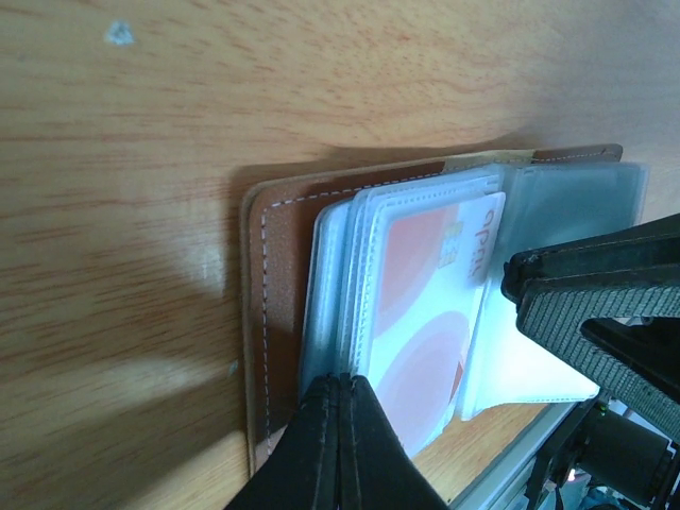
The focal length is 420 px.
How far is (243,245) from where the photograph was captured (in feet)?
0.25

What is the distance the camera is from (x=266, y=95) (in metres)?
0.07

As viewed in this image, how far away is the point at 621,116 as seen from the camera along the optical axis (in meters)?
0.20

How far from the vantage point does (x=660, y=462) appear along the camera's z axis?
0.34 metres

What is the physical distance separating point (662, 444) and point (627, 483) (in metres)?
0.04

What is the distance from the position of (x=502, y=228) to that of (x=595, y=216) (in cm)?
3.5

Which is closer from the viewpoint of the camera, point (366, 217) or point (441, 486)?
point (366, 217)

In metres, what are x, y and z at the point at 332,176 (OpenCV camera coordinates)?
(-0.001, -0.015, 0.082)

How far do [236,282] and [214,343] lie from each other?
0.01m

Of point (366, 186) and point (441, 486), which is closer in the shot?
point (366, 186)

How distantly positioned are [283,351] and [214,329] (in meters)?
0.02

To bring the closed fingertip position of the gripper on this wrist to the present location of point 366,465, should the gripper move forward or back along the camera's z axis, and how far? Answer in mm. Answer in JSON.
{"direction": "back", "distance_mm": 37}

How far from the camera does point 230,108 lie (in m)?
0.07

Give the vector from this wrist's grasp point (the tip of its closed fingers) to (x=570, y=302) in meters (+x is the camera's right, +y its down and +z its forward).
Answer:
(0.060, -0.021, 0.012)

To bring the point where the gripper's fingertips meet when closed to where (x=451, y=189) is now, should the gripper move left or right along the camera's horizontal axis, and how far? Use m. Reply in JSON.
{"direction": "right", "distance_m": 0.026}

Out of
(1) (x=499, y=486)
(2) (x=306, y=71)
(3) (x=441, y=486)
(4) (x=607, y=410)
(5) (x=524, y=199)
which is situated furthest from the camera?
(4) (x=607, y=410)

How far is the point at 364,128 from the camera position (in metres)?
0.09

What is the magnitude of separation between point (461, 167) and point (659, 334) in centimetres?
8.4

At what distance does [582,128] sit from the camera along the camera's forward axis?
17.3 centimetres

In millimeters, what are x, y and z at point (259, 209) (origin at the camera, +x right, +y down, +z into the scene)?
(-13, -7, 73)

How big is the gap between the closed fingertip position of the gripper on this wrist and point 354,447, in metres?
0.03

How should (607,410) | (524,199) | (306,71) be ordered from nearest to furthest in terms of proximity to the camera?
(306,71), (524,199), (607,410)

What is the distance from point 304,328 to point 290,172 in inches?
1.28

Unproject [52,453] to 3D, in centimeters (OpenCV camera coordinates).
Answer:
(-4.5, 3.2, 6.5)

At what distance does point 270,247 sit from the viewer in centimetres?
7.6

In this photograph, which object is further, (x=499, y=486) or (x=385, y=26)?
(x=499, y=486)

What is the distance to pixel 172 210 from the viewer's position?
2.58 inches
